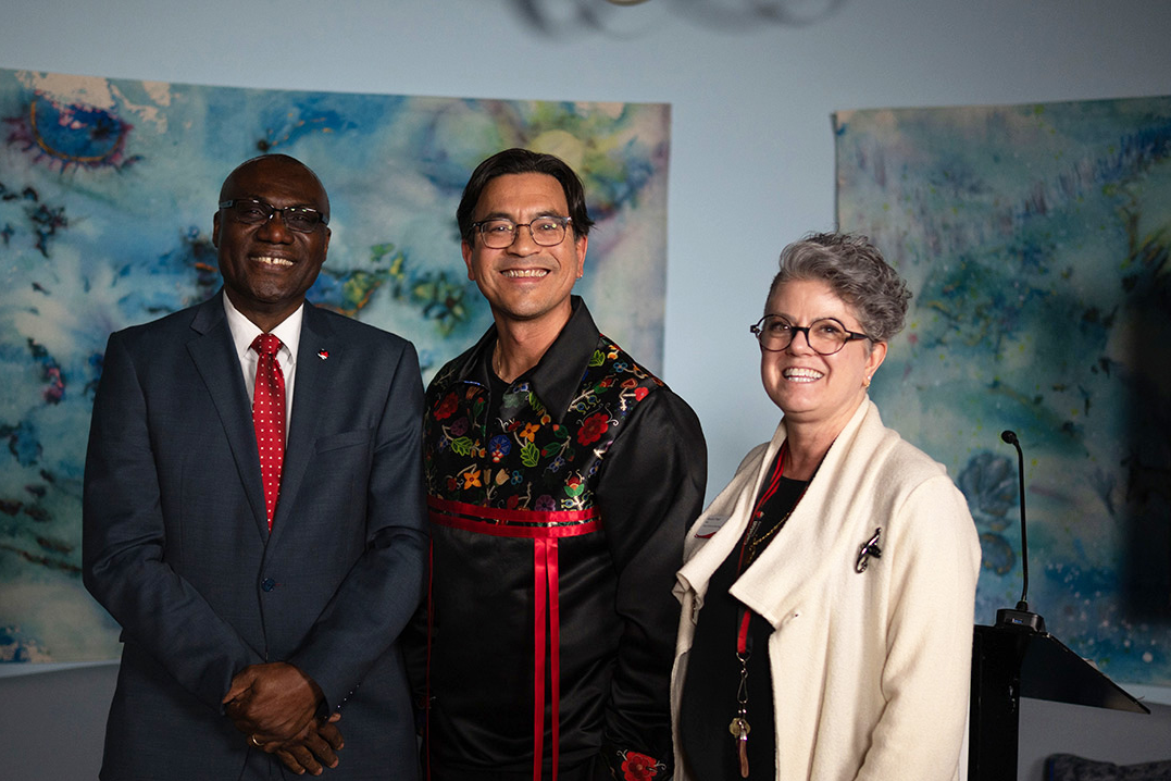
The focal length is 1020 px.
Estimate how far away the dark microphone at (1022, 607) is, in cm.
198.6
